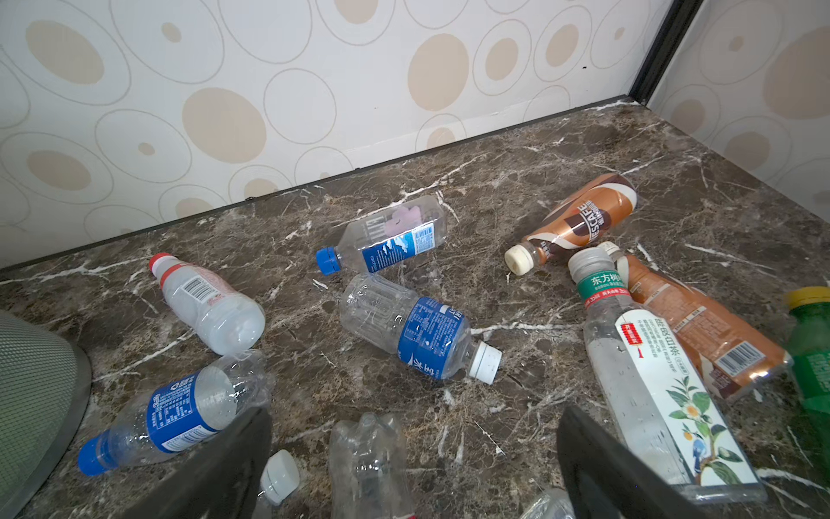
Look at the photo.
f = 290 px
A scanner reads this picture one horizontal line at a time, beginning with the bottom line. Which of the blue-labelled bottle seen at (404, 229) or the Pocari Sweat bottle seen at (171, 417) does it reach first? the Pocari Sweat bottle
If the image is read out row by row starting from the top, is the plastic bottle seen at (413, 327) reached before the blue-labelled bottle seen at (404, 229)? no
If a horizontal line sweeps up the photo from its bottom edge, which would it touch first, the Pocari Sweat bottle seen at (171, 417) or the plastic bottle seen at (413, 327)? the Pocari Sweat bottle
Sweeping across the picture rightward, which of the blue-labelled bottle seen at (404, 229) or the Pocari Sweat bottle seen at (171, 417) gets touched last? the blue-labelled bottle
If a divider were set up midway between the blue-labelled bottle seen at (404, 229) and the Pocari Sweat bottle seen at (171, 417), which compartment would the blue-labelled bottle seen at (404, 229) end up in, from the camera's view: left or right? right
